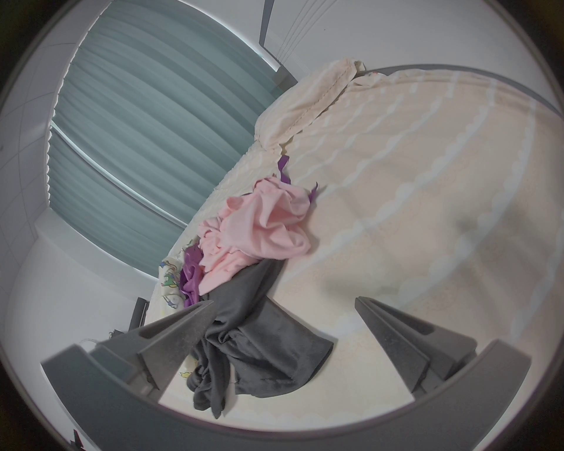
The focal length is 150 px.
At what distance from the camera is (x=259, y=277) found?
0.569 feet

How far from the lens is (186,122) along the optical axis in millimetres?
1012

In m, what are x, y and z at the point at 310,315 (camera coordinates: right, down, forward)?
(0.029, 0.087, 0.134)

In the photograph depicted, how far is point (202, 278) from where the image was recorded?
212 mm

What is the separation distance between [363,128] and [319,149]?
95 millimetres

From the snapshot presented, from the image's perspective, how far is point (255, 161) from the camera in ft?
1.774

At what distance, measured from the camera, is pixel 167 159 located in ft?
3.819

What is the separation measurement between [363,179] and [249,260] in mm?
174

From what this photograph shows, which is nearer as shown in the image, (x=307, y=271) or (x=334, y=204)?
(x=307, y=271)

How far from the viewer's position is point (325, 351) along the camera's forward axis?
0.331ft

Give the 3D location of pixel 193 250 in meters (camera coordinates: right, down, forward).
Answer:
(-0.171, 0.048, 0.269)

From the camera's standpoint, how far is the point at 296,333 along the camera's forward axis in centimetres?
12.7

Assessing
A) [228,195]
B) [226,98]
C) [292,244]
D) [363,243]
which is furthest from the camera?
[226,98]

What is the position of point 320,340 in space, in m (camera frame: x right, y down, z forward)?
(0.034, 0.099, 0.111)

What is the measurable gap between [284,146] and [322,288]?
1.299 ft

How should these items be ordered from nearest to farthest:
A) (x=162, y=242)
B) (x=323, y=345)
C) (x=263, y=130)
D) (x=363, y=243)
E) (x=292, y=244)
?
(x=323, y=345) < (x=363, y=243) < (x=292, y=244) < (x=263, y=130) < (x=162, y=242)

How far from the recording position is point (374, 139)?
0.633 feet

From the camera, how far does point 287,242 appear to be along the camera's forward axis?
0.165 metres

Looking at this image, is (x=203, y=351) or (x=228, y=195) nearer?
(x=203, y=351)

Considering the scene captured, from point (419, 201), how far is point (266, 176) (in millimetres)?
353

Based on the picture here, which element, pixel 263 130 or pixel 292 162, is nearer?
pixel 292 162

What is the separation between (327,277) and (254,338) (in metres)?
0.106

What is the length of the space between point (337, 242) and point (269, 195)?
98mm
